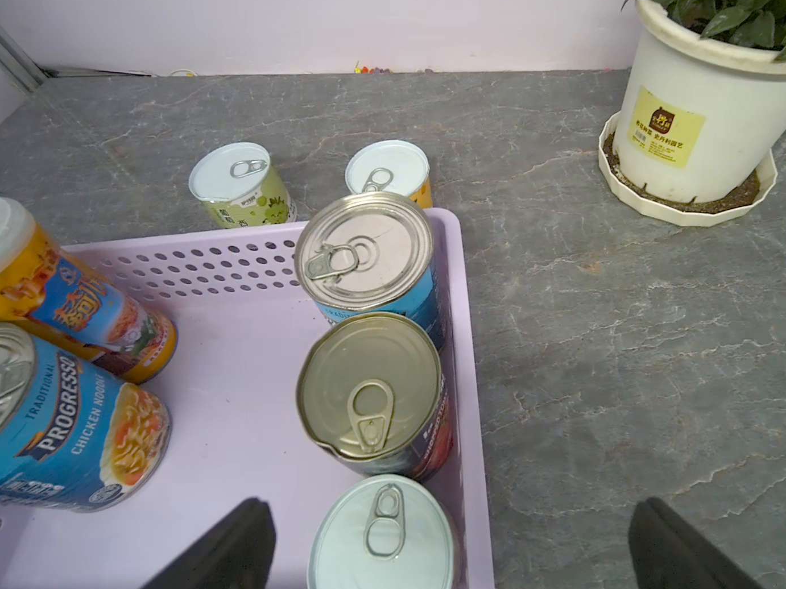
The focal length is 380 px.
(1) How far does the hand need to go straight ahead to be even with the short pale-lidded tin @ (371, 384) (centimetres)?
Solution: Roughly 9.5 centimeters.
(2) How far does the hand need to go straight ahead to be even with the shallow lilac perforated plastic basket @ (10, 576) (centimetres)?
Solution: Roughly 8.8 centimeters.
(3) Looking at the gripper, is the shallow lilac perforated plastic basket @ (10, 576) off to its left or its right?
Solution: Left.
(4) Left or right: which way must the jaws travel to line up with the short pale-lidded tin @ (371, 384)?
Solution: Left.
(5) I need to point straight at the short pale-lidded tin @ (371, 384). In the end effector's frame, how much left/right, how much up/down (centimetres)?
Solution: 4.0 centimeters left and 3.2 centimeters down.
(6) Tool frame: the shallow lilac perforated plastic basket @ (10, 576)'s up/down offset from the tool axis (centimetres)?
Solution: 17.8 centimeters down.
